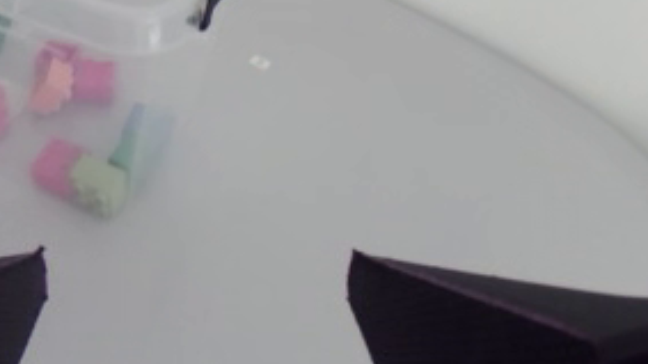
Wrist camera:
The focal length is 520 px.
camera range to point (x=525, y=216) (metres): 0.471
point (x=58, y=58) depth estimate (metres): 0.227
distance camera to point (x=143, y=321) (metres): 0.290
